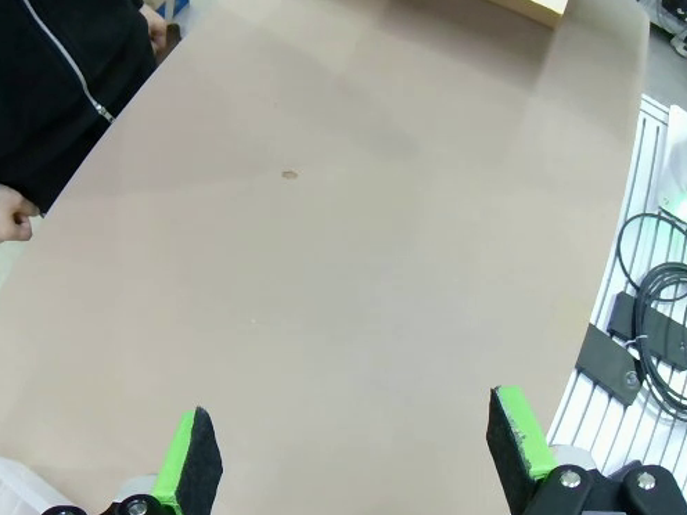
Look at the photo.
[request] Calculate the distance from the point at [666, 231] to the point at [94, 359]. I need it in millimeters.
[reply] Roughly 807 millimeters.
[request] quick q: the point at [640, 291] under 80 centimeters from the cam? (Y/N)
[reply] Y.
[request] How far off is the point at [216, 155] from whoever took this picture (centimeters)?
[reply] Looks like 54.5 centimeters.
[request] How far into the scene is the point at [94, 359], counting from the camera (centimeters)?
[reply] About 46.3 centimeters.
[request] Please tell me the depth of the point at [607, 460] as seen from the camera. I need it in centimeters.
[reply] The point at [607, 460] sits about 56.3 centimeters away.
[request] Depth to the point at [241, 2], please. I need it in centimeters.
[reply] Estimated at 63.7 centimeters.
